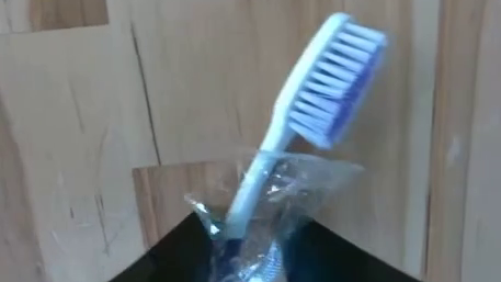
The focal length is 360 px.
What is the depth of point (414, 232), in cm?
10.4
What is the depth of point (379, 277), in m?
0.065
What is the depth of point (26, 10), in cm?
8.1
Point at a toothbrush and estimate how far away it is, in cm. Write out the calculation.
Position in the image: (331, 77)
Opposite edges: (272, 118), (328, 148)
Span in pixels = √((328 − 272)² + (148 − 118)²) = 64 px
Real span ≈ 1.5 cm
Depth = focal length × real span ÷ span in pixels = 360 × 1.5 ÷ 64 = 8.4 cm
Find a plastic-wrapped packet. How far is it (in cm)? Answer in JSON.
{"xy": [306, 177], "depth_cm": 8.9}
